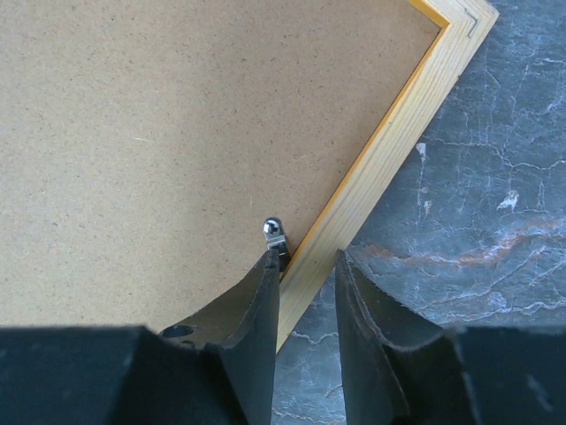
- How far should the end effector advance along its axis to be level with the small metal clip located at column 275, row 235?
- 1.4 cm.
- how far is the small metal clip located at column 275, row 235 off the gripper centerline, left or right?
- 1.4 cm to the left.
